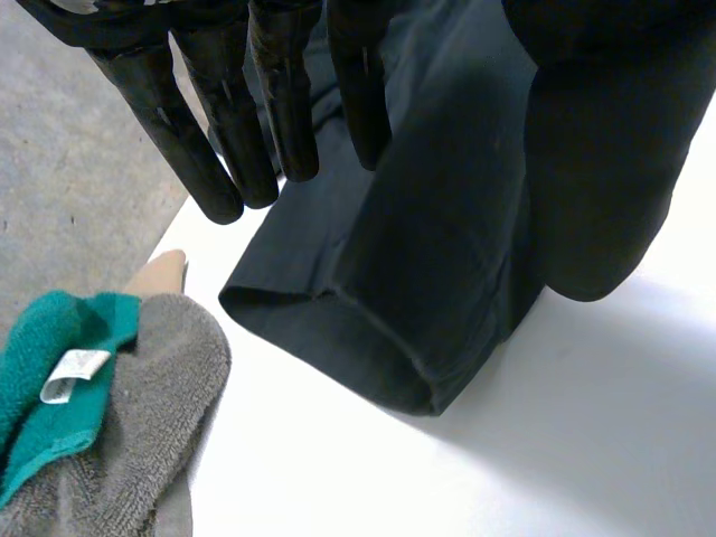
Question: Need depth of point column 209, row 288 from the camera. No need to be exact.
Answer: Its depth is about 36 centimetres.

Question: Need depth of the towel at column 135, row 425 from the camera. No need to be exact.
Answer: Its depth is about 25 centimetres.

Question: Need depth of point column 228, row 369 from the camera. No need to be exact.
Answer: Its depth is about 27 centimetres.

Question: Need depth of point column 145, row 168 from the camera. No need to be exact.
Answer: Its depth is about 57 centimetres.

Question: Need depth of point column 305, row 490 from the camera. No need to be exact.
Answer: Its depth is about 19 centimetres.

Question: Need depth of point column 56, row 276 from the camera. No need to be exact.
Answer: Its depth is about 54 centimetres.

